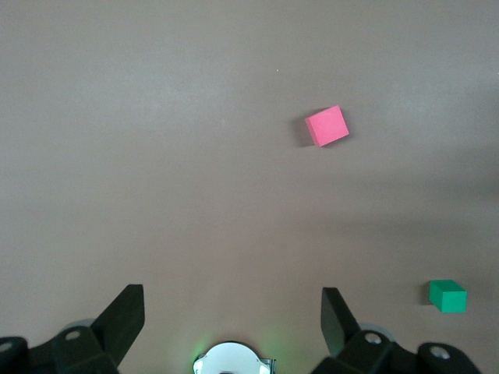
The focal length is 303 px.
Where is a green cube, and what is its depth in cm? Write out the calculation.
Location: (446, 295)
Endpoints: (447, 280), (447, 313)
Size in pixels = 313 − 280 = 33 px
Physical size ≈ 7.0 cm
Depth = focal length × physical size ÷ size in pixels = 303 × 7.0 ÷ 33 = 64.3 cm
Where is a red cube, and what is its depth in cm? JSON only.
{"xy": [326, 127], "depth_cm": 56.9}
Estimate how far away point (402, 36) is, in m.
0.58
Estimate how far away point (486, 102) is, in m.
0.60
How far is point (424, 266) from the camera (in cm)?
67.6
